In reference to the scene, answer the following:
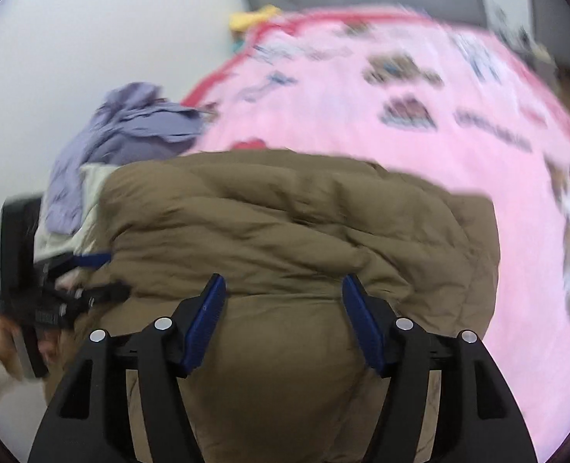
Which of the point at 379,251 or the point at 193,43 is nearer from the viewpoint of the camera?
the point at 379,251

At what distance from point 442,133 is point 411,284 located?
0.301 m

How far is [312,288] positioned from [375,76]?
1.765ft

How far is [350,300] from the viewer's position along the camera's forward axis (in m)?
0.105

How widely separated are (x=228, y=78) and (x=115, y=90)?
0.416 meters

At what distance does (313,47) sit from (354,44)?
158 mm

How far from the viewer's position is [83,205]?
0.357 meters

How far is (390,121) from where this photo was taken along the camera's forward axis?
1.141 feet

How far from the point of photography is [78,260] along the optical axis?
19.7cm

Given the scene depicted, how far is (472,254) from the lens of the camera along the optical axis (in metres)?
0.136

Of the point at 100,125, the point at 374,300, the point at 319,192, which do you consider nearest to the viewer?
the point at 374,300

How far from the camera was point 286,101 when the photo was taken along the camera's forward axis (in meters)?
0.481

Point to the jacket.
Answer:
[284,222]

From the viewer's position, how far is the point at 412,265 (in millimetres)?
133

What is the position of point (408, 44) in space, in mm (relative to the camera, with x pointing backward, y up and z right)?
(-533, 611, 408)

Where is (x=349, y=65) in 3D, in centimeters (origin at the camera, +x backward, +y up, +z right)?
(-51.9, 44.5, 17.5)

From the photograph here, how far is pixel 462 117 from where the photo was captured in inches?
11.87

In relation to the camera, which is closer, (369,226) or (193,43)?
(369,226)
